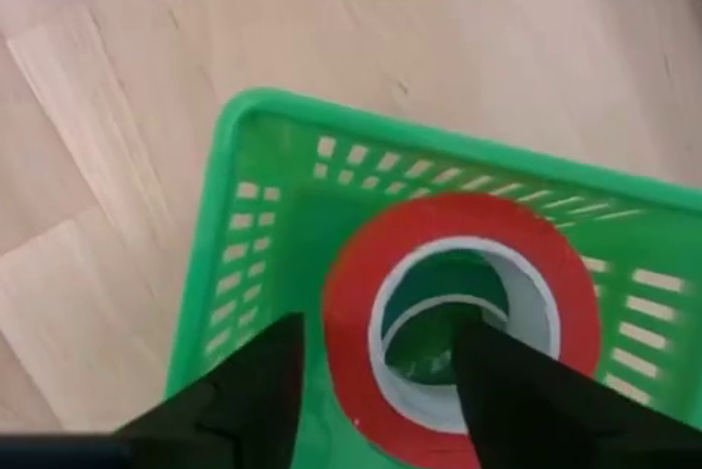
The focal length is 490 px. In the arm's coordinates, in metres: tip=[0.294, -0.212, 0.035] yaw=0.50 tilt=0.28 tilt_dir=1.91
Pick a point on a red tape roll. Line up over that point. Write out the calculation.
Red tape roll: at (479, 219)
Where the gripper would land: (385, 340)
Gap right in the image ≈ 0.016 m
Gap up in the image ≈ 0.027 m
Image right, in the arm's axes = (cos(yaw), sin(yaw)) = (cos(0.50), sin(0.50)) = (0.878, 0.479)
Image up, in the arm's axes = (-sin(yaw), cos(yaw)) = (-0.479, 0.878)
Move = gap right × image right + gap up × image up = 0.016 × (0.878, 0.479) + 0.027 × (-0.479, 0.878) = (0.001, 0.031) m
New position = tip + move = (0.294, -0.212) + (0.001, 0.031) = (0.295, -0.181) m
Distance to move = √(0.001² + 0.031²) = 0.031 m
Lined up already (within 0.02 m)? 0.031 ≥ 0.02, so no
